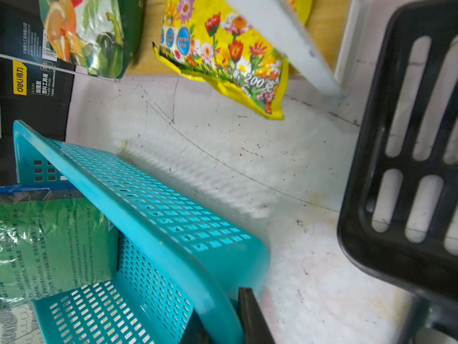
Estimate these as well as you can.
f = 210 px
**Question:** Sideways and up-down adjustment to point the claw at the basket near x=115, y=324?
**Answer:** Left by 5.9 in, then down by 8.1 in.

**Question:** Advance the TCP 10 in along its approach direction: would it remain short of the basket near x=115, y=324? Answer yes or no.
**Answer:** No.

